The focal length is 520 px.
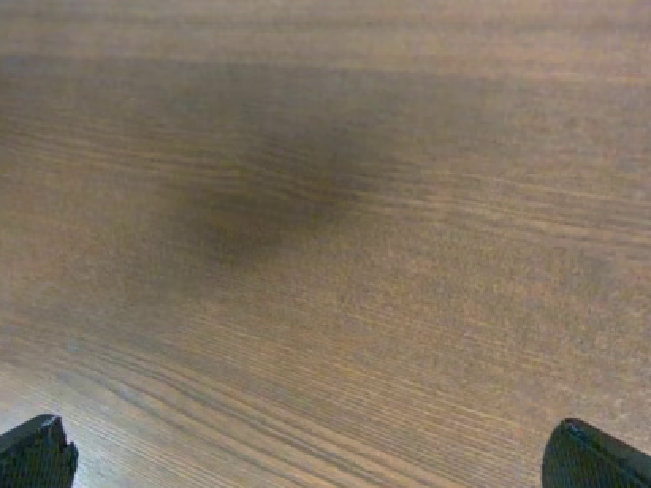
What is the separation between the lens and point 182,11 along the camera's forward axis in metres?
0.447

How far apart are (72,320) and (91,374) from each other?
4.8cm

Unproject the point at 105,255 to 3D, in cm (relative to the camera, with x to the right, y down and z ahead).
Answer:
(-17.0, 0.9, 39.1)

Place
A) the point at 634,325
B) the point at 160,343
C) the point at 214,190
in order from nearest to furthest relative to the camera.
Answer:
1. the point at 634,325
2. the point at 160,343
3. the point at 214,190

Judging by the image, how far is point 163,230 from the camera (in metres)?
0.379

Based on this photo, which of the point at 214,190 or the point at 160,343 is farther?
the point at 214,190

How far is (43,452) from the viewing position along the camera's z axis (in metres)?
0.083

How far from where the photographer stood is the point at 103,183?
1.359 ft

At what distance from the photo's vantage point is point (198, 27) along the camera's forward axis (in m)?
0.435

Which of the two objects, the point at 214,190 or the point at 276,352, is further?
the point at 214,190

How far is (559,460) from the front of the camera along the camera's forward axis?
0.091m

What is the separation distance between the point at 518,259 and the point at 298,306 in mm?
134

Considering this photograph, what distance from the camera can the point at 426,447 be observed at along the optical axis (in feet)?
0.909

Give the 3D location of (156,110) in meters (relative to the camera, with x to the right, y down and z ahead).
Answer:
(-0.140, -0.110, 0.421)

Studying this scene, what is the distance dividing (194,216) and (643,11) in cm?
31.7

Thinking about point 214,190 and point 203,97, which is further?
point 203,97

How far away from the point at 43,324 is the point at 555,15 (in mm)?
424

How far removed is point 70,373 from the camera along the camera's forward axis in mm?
367

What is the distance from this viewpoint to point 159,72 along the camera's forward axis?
0.433m

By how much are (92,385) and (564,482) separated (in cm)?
34.4

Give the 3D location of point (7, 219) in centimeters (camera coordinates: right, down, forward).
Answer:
(-27.9, -2.2, 43.9)

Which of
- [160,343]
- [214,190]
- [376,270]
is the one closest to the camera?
[376,270]

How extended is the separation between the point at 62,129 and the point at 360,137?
278 mm
